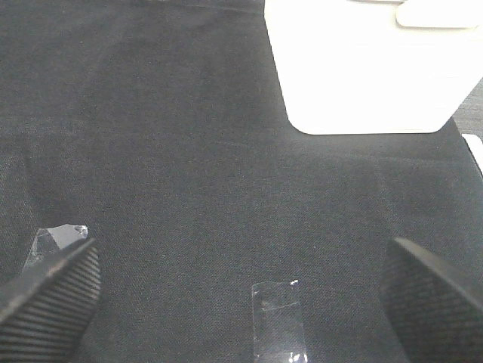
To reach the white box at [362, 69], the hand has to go right.
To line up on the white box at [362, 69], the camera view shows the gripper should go up.
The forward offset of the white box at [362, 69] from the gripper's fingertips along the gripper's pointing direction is 31.3 cm.
